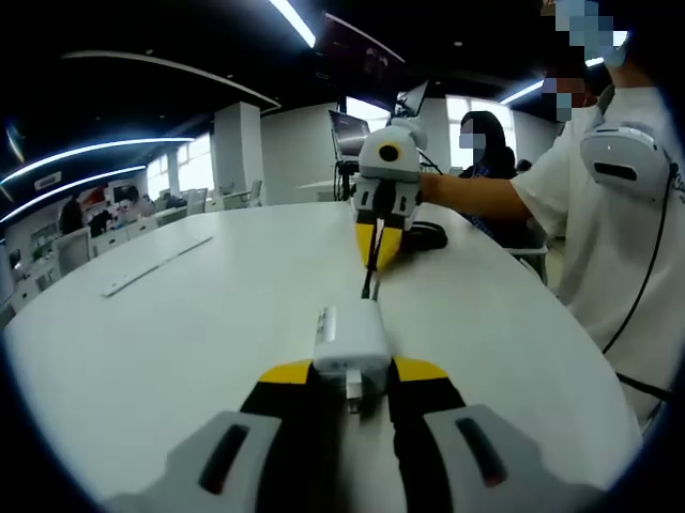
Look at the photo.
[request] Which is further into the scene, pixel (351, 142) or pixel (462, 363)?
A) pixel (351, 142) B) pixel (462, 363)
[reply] A)
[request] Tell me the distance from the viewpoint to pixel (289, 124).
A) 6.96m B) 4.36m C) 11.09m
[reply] B)
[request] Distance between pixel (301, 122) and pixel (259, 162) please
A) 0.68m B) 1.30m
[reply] B)
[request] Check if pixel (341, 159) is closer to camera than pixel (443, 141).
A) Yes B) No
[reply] A)
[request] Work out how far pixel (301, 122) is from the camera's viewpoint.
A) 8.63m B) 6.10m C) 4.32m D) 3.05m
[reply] C)
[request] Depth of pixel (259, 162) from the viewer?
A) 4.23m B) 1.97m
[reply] A)
